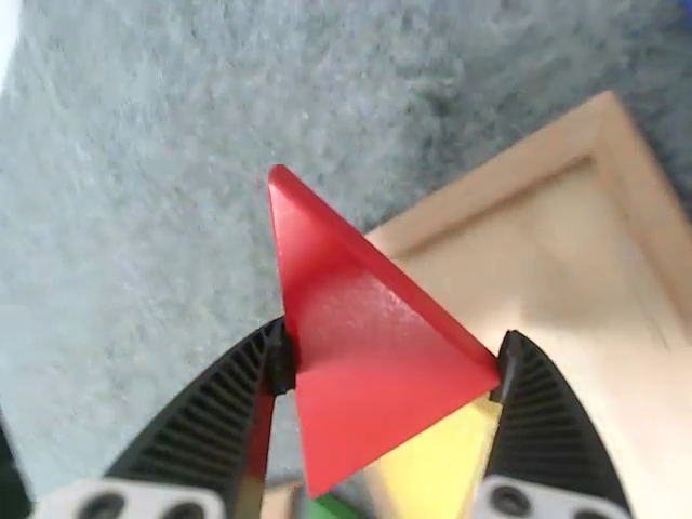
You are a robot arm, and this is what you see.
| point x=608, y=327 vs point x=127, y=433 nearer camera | point x=608, y=327 |
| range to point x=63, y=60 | 29 centimetres |
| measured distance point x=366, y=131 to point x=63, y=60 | 24 centimetres |
